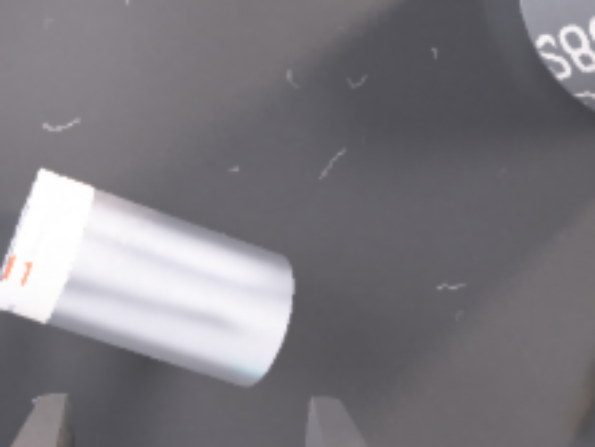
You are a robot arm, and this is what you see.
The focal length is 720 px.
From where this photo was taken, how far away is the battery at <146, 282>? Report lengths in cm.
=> That's 12.0cm.
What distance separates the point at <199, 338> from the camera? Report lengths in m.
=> It's 0.126m away.
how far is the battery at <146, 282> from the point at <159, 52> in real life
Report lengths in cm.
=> The distance is about 5.4cm.
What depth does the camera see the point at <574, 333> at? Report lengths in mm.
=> Looks like 186mm.
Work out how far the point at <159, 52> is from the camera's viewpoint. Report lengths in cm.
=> I'd say 14.7cm.
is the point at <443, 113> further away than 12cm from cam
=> yep
